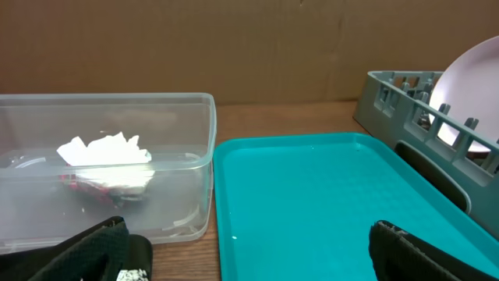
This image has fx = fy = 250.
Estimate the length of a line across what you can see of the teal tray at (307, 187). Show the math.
Actual size: about 30.5 cm
Opposite edges: (217, 210), (452, 204)
Apparent size = sqrt((452 - 217)^2 + (210 - 204)^2) = 235 px
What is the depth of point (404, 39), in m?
0.603
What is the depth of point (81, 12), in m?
0.479
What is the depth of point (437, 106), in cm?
44.9
